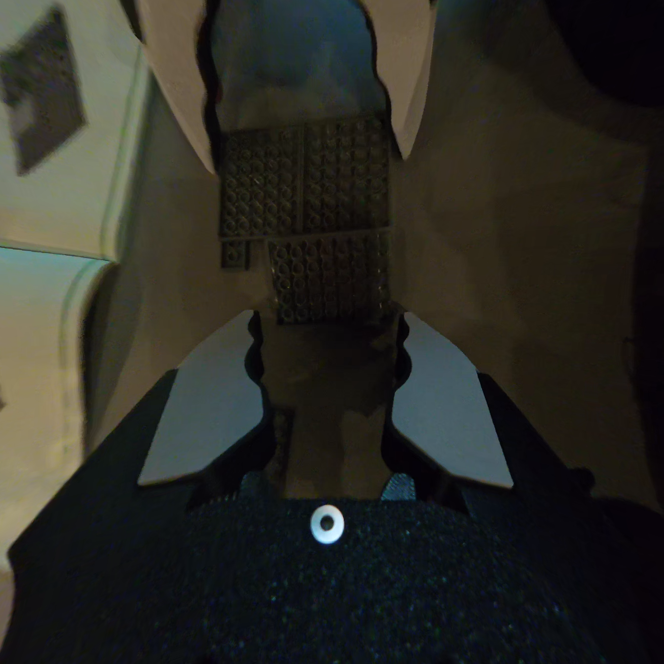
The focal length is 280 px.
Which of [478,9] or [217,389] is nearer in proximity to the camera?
[217,389]

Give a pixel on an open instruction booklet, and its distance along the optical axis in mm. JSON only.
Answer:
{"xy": [54, 201], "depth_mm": 169}

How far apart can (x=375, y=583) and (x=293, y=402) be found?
121 millimetres

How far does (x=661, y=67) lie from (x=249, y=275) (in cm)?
23.7

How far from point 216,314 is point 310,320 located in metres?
0.058

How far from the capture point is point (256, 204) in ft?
0.518

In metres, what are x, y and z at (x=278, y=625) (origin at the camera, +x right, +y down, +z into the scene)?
(-0.007, 0.041, 0.039)

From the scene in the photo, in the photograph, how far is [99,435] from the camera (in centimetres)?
16.7

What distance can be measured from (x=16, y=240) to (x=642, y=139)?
364 millimetres

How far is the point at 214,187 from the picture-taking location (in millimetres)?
167

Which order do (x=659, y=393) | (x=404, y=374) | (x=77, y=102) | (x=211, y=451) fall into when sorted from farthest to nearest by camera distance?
(x=77, y=102), (x=659, y=393), (x=404, y=374), (x=211, y=451)

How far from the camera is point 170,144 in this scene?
0.556 ft

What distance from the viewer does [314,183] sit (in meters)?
0.152

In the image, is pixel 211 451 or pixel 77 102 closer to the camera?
pixel 211 451

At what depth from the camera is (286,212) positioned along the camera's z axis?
0.155 m

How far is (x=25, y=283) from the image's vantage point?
153 millimetres

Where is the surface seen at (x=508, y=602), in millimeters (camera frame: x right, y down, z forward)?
(26, 40, 41)

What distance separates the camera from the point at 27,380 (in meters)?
0.157
